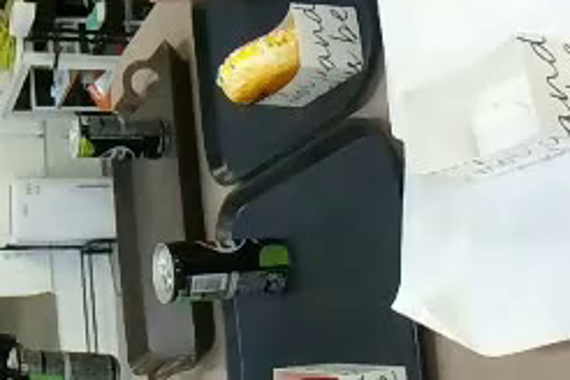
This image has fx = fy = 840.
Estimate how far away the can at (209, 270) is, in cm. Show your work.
Real size: about 10.9 cm
Endpoints: (153, 272), (287, 268)
Size in the image = sqrt((287 - 153)^2 + (272 - 268)^2) = 134 px
Distance = focal length * real size / size in the image = 840 * 10.9 / 134 = 68.3 cm
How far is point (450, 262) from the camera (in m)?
0.46
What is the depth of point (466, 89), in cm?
41.8
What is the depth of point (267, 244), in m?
0.68
